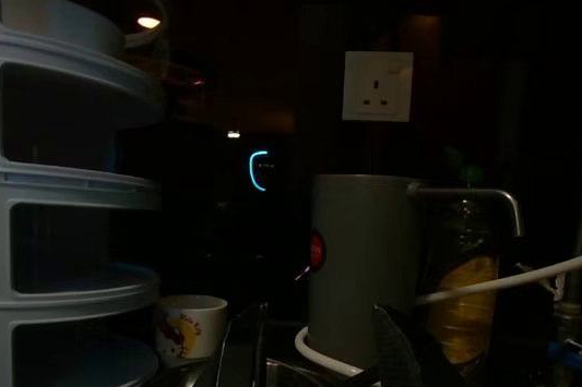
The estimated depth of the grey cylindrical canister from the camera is 18 inches.
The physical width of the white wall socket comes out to 3 inches.
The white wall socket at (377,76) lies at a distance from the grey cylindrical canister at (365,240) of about 9 inches.
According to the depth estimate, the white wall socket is 21 inches from the camera.
